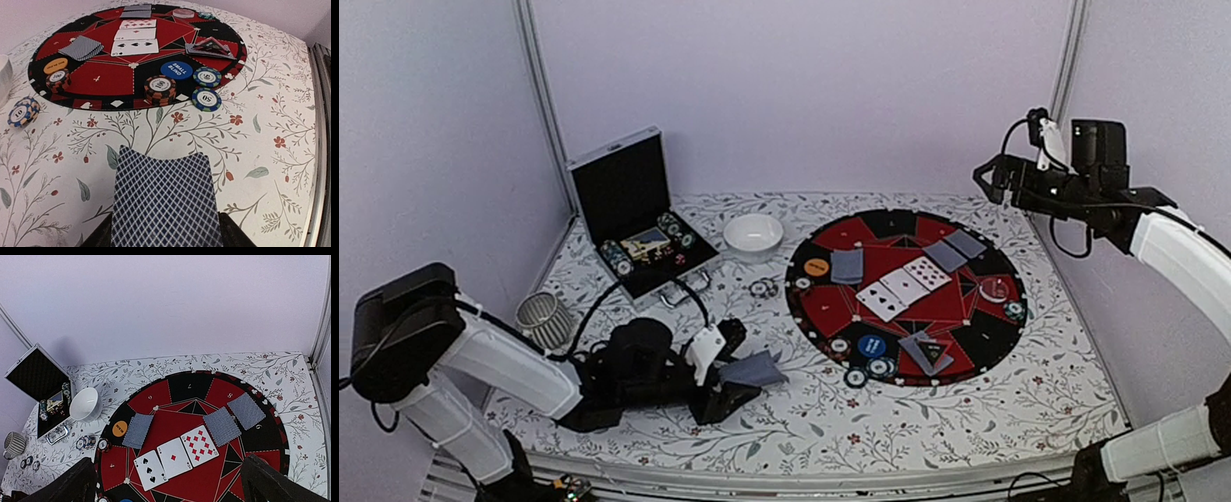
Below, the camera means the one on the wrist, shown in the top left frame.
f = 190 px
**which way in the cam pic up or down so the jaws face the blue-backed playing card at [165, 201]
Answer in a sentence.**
The gripper should go up.

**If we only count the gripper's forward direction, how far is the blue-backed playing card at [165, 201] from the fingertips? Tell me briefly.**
Close to 0.005 metres.

